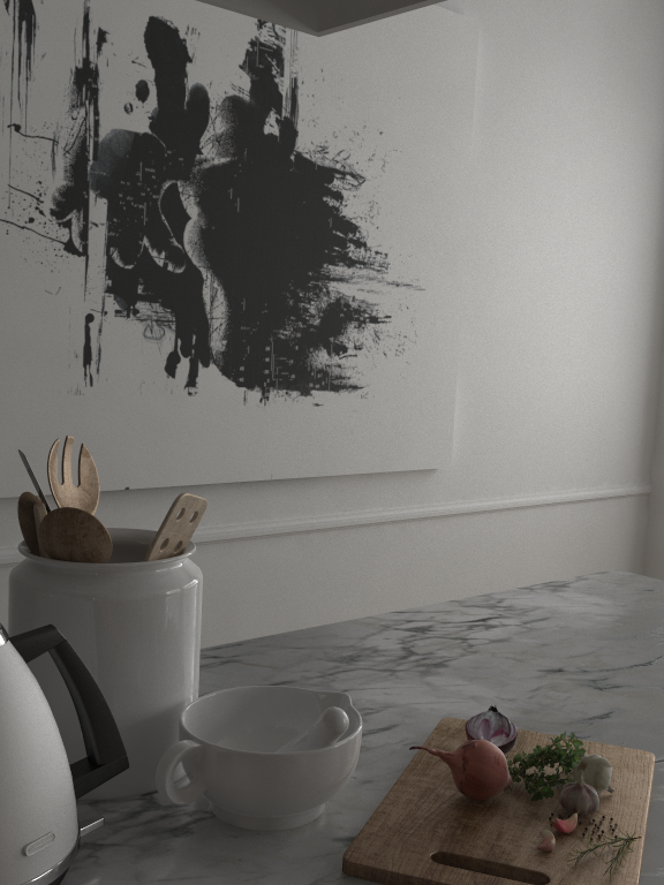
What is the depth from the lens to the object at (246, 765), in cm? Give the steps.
Edges: (160, 759), (357, 759)
Actual size parallel to the image plane ≈ 17.1 cm
Apparent size = 357 − 160 = 197 px
Focal length ≈ 1020 px
Distance = focal length × actual size / apparent size = 1020 × 17.1 / 197 = 88.5 cm
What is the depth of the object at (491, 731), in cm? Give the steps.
Edges: (466, 721), (516, 738)
Actual size parallel to the image plane ≈ 5.1 cm
Apparent size = √((516 − 466)² + (738 − 721)²) = 53 px
Distance = focal length × actual size / apparent size = 1020 × 5.1 / 53 = 98.2 cm
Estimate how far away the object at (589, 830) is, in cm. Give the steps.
Edges: (552, 826), (617, 824)
Actual size parallel to the image plane ≈ 5.5 cm
Apparent size = √((617 − 552)² + (826 − 824)²) = 65 px
Distance = focal length × actual size / apparent size = 1020 × 5.5 / 65 = 86.3 cm
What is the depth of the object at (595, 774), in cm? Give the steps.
Edges: (572, 772), (612, 772)
Actual size parallel to the image plane ≈ 3.6 cm
Apparent size = 612 − 572 = 40 px
Distance = focal length × actual size / apparent size = 1020 × 3.6 / 40 = 91.8 cm
